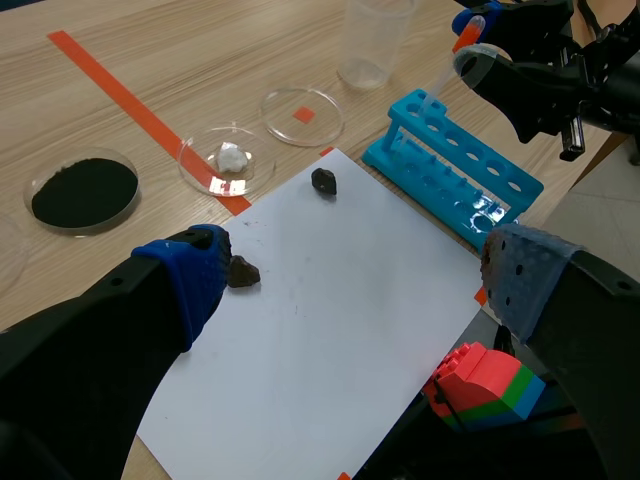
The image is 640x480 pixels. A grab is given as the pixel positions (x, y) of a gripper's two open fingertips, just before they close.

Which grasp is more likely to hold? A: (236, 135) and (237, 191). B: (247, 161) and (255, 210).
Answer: A

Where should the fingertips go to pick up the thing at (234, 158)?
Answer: [[205, 162], [257, 162]]

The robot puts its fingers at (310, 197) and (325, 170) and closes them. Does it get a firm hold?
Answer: Yes

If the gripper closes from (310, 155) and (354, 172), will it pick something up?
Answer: No

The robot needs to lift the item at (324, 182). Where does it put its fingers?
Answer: [[316, 164], [328, 209]]

